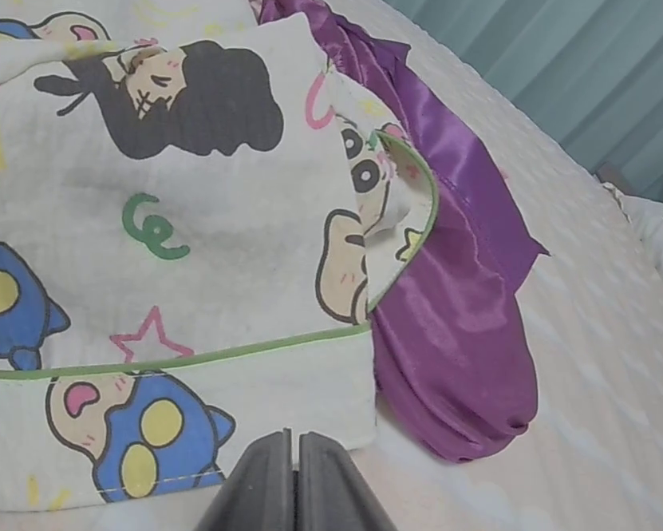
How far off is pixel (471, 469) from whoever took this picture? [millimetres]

176 millimetres

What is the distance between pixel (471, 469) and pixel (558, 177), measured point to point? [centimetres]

63.0 centimetres

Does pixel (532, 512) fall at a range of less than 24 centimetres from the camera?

yes

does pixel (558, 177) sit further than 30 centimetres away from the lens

yes

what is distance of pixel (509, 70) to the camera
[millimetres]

1174 millimetres

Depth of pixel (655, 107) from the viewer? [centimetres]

107.2 centimetres

